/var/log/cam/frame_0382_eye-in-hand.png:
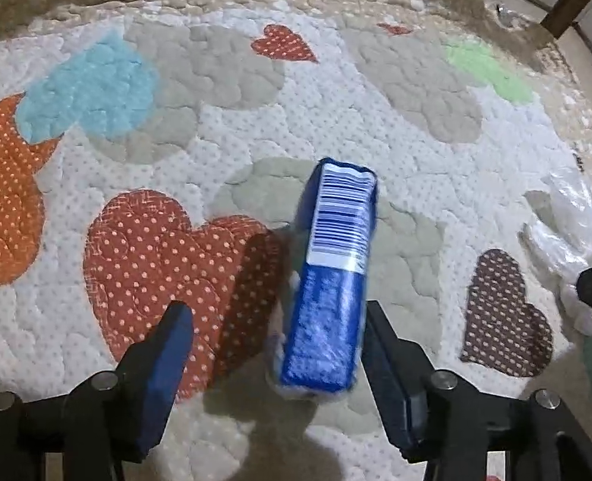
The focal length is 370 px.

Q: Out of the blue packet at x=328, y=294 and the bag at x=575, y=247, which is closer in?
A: The blue packet.
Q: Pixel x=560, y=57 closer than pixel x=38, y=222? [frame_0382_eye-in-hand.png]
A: No.
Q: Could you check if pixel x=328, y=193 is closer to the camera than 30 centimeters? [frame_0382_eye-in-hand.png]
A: Yes.
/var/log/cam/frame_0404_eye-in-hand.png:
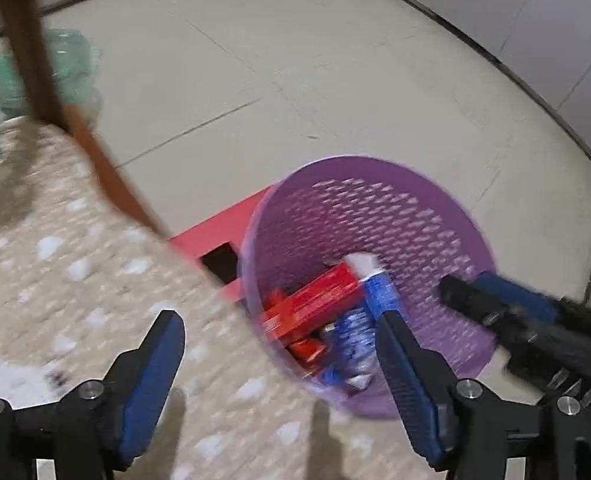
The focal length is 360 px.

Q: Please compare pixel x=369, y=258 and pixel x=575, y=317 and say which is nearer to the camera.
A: Pixel x=575, y=317.
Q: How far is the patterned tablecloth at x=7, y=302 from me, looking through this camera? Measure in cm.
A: 16.5 centimeters.
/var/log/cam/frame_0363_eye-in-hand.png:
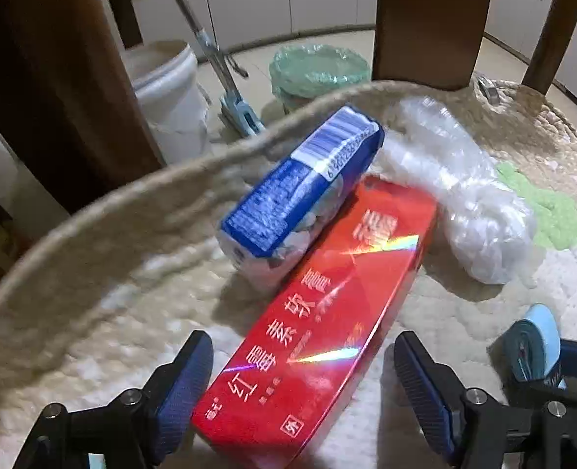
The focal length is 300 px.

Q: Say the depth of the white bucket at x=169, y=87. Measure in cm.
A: 55.9 centimeters.
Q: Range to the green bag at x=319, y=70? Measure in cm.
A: 67.2 centimeters.
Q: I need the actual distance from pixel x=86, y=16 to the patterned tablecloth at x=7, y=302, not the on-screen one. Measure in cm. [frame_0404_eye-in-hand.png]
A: 133.5 centimeters.
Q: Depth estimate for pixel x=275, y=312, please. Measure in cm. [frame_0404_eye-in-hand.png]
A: 38.8 centimeters.
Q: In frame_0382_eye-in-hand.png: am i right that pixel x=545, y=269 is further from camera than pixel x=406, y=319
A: Yes.
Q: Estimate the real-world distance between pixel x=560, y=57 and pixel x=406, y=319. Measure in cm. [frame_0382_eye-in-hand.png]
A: 38.0 centimeters.
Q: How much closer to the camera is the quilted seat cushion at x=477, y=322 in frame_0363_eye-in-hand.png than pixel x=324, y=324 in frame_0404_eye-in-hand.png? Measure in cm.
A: 27.7 centimeters.
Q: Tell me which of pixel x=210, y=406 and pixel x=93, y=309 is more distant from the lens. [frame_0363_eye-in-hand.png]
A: Pixel x=93, y=309.
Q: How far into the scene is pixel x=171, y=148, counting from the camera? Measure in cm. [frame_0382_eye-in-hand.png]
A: 16.6 centimeters.
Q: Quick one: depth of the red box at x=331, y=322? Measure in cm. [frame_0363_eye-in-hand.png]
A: 8.9 centimeters.
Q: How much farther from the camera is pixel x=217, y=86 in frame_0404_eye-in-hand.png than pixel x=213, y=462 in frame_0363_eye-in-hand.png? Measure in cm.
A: 83.7 centimeters.
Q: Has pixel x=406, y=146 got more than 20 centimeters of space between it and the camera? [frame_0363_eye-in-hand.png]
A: No.
